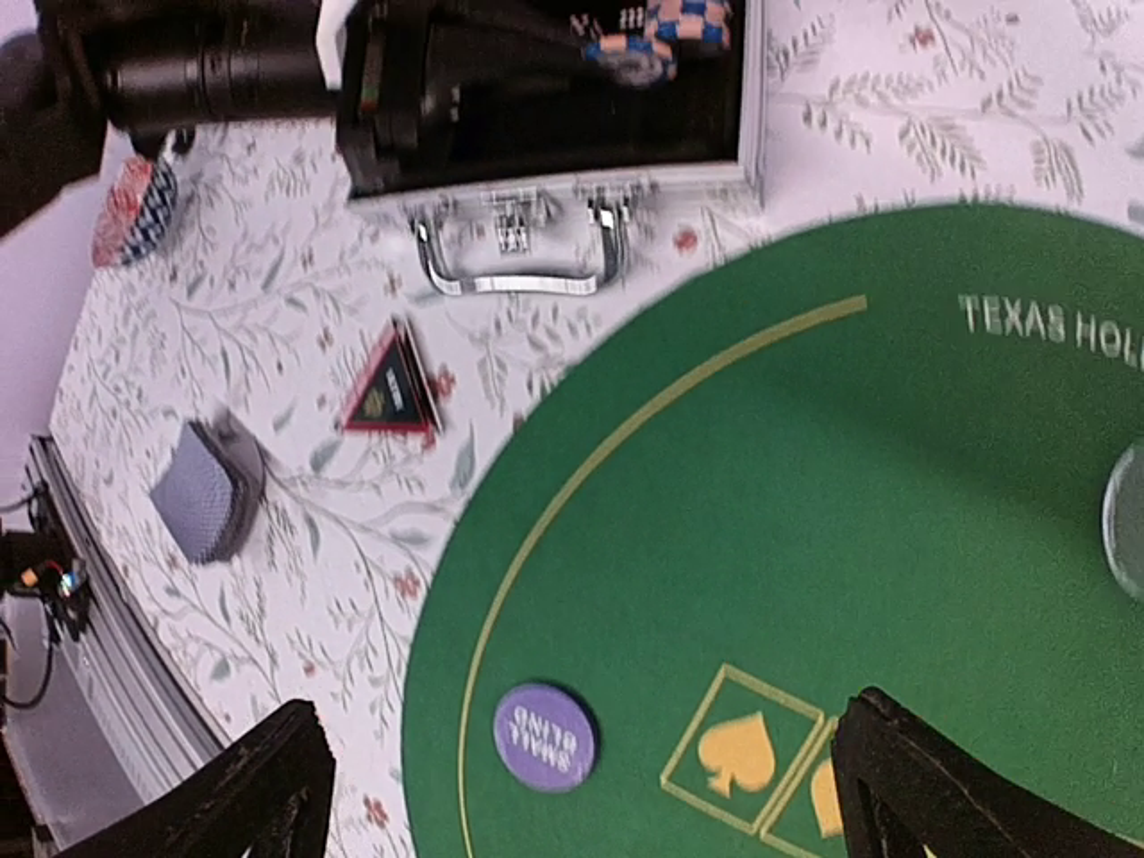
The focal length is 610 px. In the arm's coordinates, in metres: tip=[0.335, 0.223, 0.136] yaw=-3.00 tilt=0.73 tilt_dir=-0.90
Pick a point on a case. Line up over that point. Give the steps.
Case: at (538, 165)
Where the gripper would land: (727, 622)
Offset right in the picture ≈ -0.061 m
Offset up in the picture ≈ 0.184 m
Picture right, in the arm's axes = (cos(yaw), sin(yaw)) = (cos(-3.00), sin(-3.00)) = (-0.990, -0.141)
Picture up, in the arm's axes = (-sin(yaw), cos(yaw)) = (0.141, -0.990)
Move = offset right × picture right + offset up × picture up = -0.061 × (-0.990, -0.141) + 0.184 × (0.141, -0.990) = (0.086, -0.174) m
Target = tip + move = (0.335, 0.223) + (0.086, -0.174) = (0.421, 0.049) m
Length of the move = √(0.086² + (-0.174)²) = 0.194 m
Lined up already (within 0.02 m)? 0.194 ≥ 0.02, so no
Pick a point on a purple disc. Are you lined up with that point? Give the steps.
Purple disc: at (546, 740)
Where the gripper would land: (727, 622)
Offset right in the picture ≈ -0.074 m
Offset up in the picture ≈ -0.052 m
Picture right, in the arm's axes = (cos(yaw), sin(yaw)) = (cos(-3.00), sin(-3.00)) = (-0.990, -0.141)
Picture up, in the arm's axes = (-sin(yaw), cos(yaw)) = (0.141, -0.990)
Move = offset right × picture right + offset up × picture up = -0.074 × (-0.990, -0.141) + (-0.052) × (0.141, -0.990) = (0.066, 0.062) m
Target = tip + move = (0.335, 0.223) + (0.066, 0.062) = (0.401, 0.285) m
Length of the move = √(0.066² + 0.062²) = 0.091 m
Lined up (within 0.02 m)? 0.091 ≥ 0.02, so no
